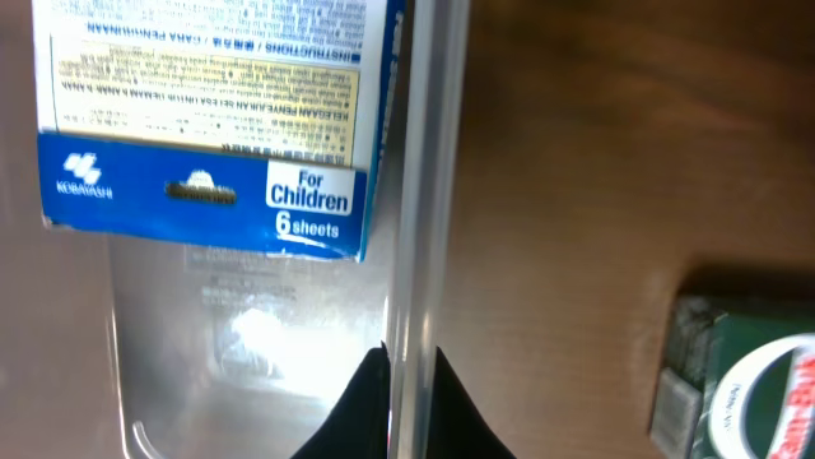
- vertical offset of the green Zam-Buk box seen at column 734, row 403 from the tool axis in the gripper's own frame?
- 4.1cm down
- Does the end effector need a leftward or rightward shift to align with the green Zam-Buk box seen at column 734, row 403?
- Right
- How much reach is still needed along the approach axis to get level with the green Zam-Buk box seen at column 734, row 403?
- ~3.1cm
